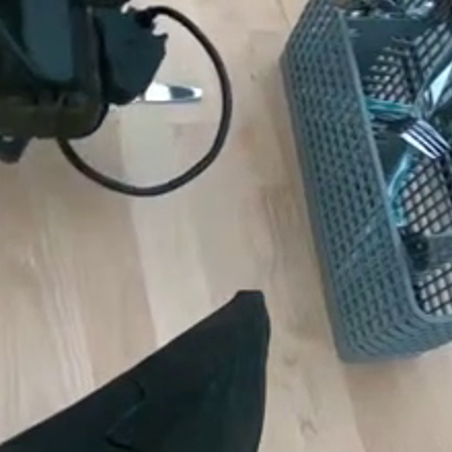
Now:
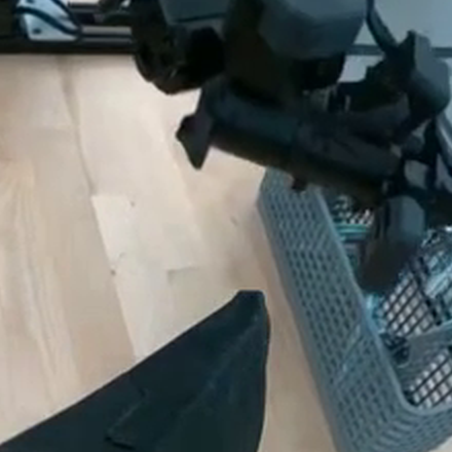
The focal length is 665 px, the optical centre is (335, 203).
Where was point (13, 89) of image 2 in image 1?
out of view
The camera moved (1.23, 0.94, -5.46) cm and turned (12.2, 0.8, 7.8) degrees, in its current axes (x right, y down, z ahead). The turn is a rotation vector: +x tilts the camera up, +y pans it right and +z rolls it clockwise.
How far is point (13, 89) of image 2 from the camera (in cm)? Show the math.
In image 1: out of view, so can't triangulate
Depth ≈ 70.5 cm
